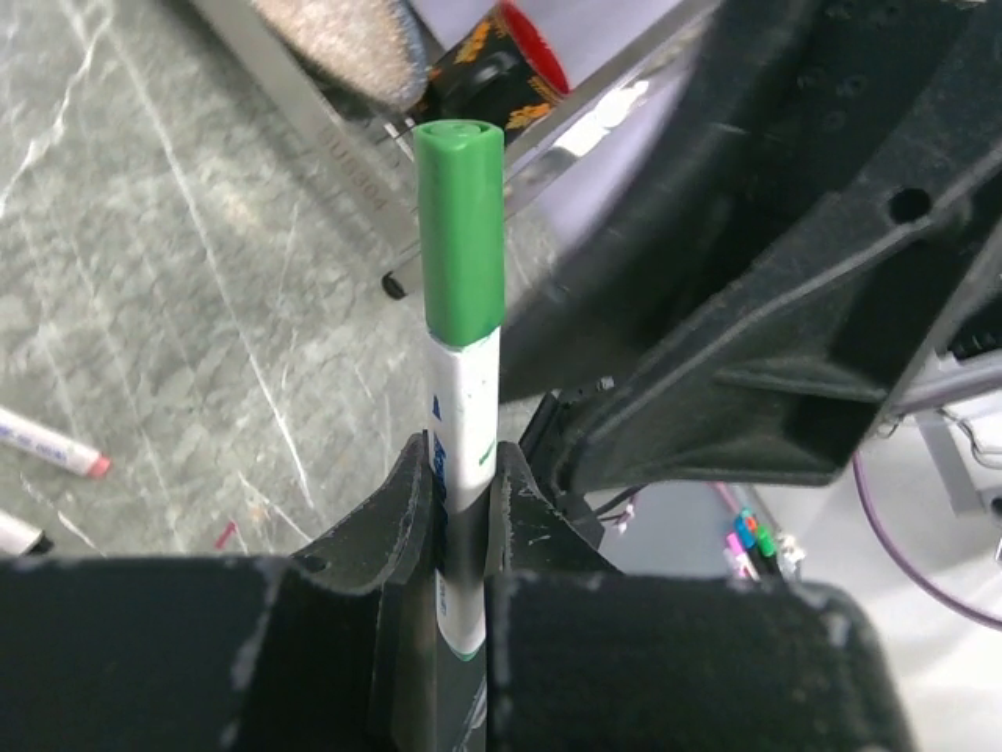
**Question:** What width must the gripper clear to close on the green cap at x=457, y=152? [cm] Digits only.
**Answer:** 1.2

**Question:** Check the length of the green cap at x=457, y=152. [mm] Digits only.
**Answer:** 32

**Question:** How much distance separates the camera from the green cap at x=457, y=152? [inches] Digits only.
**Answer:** 3.1

